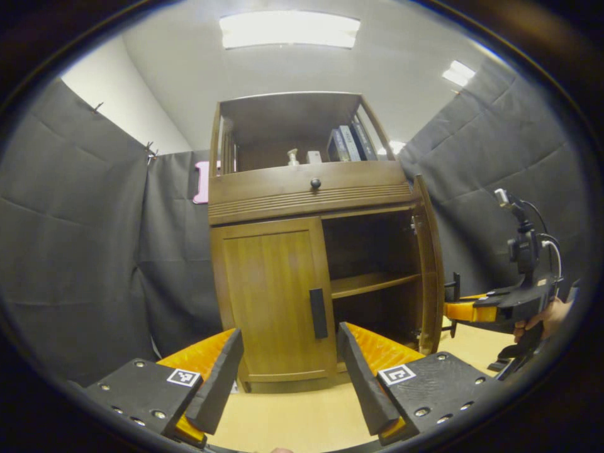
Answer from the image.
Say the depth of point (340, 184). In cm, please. 50.1 cm
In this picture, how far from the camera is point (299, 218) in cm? 47.4 cm
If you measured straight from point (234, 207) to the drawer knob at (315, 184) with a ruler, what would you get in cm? 20.5 cm
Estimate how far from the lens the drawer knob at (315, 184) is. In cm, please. 48.5 cm
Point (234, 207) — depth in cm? 45.9 cm
